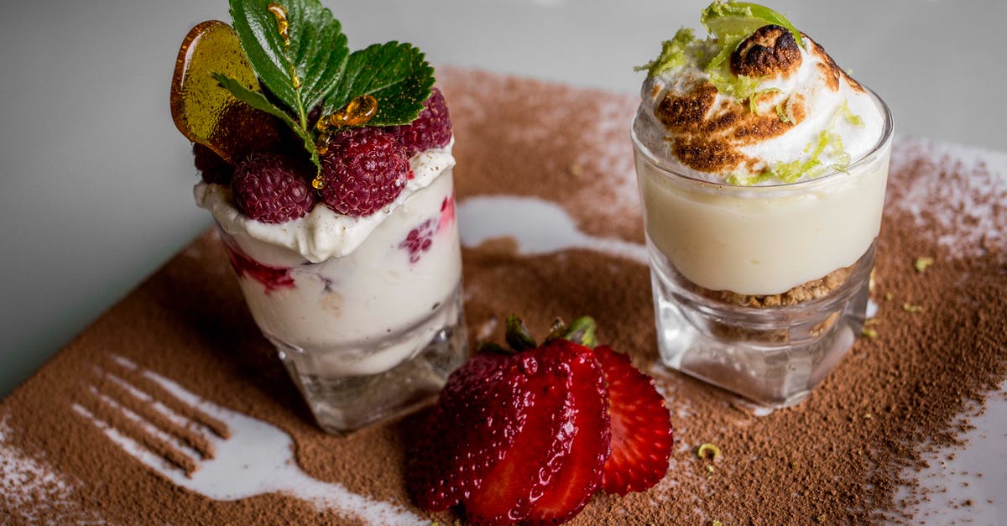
<question>From the camera, how far is the sliced strawberry seen at (581, 445)?
1. 0.19 m
2. 0.30 m</question>
<answer>2</answer>
<question>Say the depth of the glass cup seen at (762, 271).
1. 0.63 m
2. 0.44 m
3. 0.31 m</question>
<answer>3</answer>
<question>For the log: distance between the raspberry seen at (362, 171) and the glass cup seen at (762, 271)?
1. 0.16 m
2. 0.09 m
3. 0.05 m</question>
<answer>2</answer>
<question>Who is nearer to the camera, the raspberry seen at (362, 171) or pixel (513, 252)?
1. pixel (513, 252)
2. the raspberry seen at (362, 171)</question>
<answer>2</answer>
